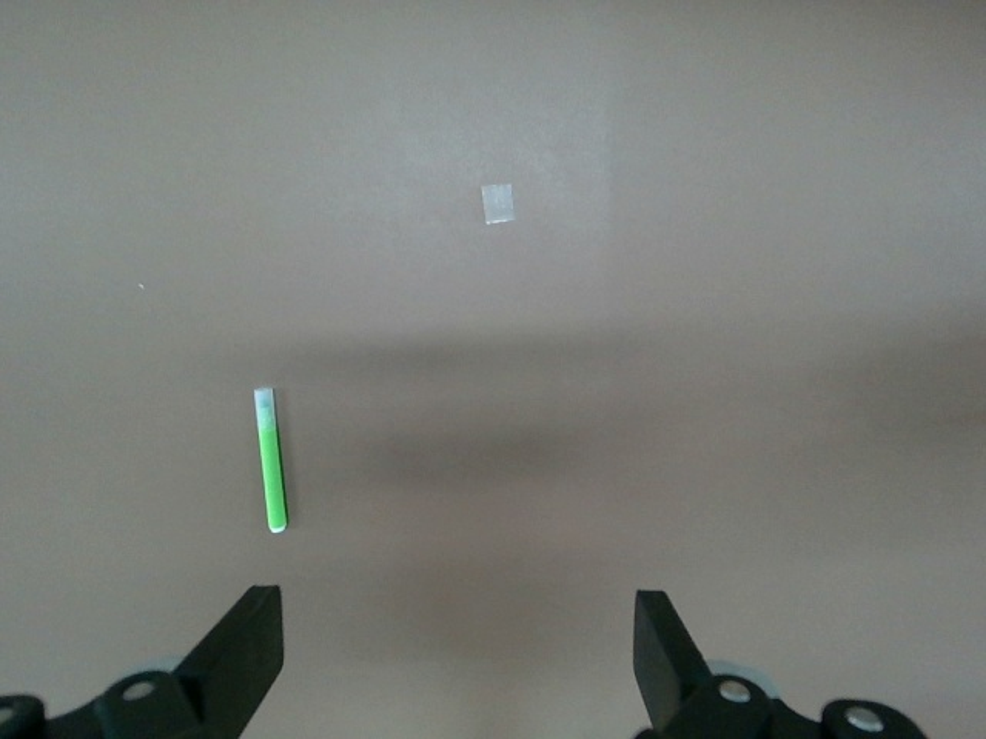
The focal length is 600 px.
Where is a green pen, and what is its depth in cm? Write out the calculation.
Location: (265, 393)
Edges: (263, 388), (279, 532)
Apparent size = √((279 − 263)² + (532 − 388)²) = 145 px
Physical size ≈ 13.3 cm
Depth = focal length × physical size ÷ apparent size = 600 × 13.3 ÷ 145 = 55.0 cm
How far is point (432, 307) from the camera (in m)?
0.51
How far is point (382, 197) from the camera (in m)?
0.49
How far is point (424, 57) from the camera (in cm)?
46.6
